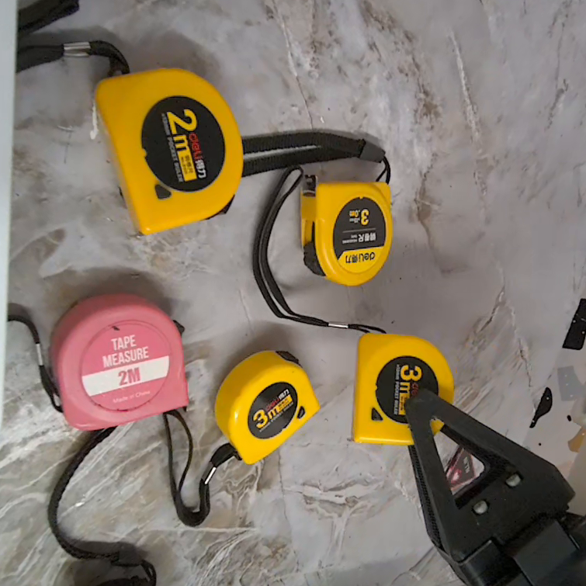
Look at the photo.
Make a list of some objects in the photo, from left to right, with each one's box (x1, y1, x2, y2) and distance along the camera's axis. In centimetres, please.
pink tape measure: [51, 294, 189, 430]; 24.3 cm
yellow tape measure: [95, 69, 244, 234]; 21.8 cm
yellow tape measure: [215, 352, 320, 464]; 29.6 cm
yellow tape measure: [301, 178, 393, 286]; 29.0 cm

